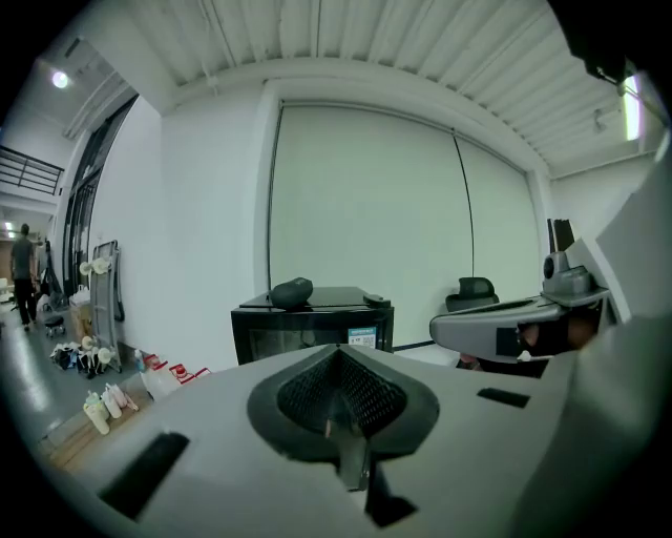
Q: Which is closer to where the photo was taken from, point 378,318 or point 292,243? Use a full sentence.
A: Comparing how far point 378,318 and point 292,243 are from the camera, the nearer is point 378,318.
Q: What is the distance between point 203,166 and point 269,339, measured point to point? Round it. Use a full sentence.
A: Going straight from point 203,166 to point 269,339 covers 128 centimetres.
Q: Depth comparison between point 345,122 and point 233,252: which is farther? Use a full sentence.
A: From the camera's viewpoint, the farther of point 345,122 and point 233,252 is point 345,122.
Q: Straight-line distance, point 292,243 to point 345,122? Round it. Tell me briefly.
A: Straight-line distance, point 292,243 to point 345,122: 116 centimetres.
Q: Under 200 centimetres from the camera, point 447,178?
A: yep
Q: Are the camera and point 203,166 less than 49 centimetres apart?
A: nope
